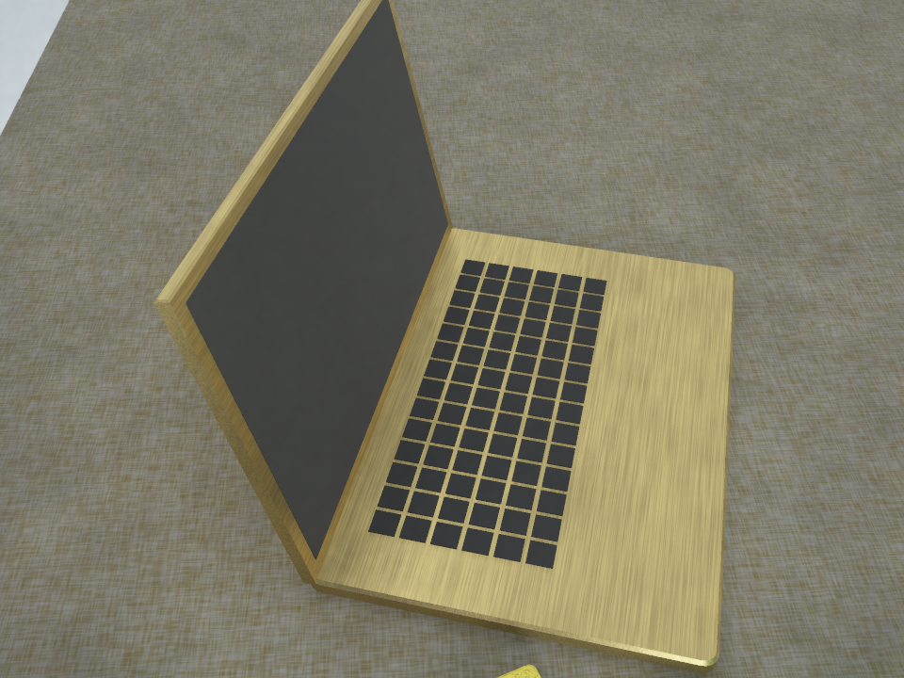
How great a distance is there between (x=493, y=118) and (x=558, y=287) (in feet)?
0.88

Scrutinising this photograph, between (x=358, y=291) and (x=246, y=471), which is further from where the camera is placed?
(x=358, y=291)

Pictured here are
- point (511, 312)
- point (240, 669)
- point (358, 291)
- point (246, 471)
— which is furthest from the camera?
point (511, 312)

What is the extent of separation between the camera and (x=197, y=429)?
66.1cm

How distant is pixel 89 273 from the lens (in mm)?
779

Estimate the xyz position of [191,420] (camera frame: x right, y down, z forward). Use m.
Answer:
(-0.176, 0.055, 0.667)

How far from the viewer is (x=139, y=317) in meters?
0.74

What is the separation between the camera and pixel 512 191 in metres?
0.86

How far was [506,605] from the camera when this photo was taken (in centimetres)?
55.3

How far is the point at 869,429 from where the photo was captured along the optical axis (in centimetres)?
66.3

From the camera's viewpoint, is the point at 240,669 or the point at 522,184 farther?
the point at 522,184

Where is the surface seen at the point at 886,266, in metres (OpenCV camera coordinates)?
(0.347, -0.058, 0.789)

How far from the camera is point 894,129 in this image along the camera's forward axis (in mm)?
936

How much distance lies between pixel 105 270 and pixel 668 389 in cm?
44.4

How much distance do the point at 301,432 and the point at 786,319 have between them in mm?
393

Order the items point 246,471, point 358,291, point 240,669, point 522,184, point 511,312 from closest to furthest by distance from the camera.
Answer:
point 246,471 → point 240,669 → point 358,291 → point 511,312 → point 522,184

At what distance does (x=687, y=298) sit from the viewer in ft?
2.43

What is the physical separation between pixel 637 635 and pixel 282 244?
28.7 centimetres

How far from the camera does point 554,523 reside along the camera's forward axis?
0.59 m

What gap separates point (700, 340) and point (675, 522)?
16.4 centimetres

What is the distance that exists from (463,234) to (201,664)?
1.296 feet

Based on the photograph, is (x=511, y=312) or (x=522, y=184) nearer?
(x=511, y=312)

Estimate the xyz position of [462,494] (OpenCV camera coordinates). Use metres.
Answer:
(0.007, 0.096, 0.607)
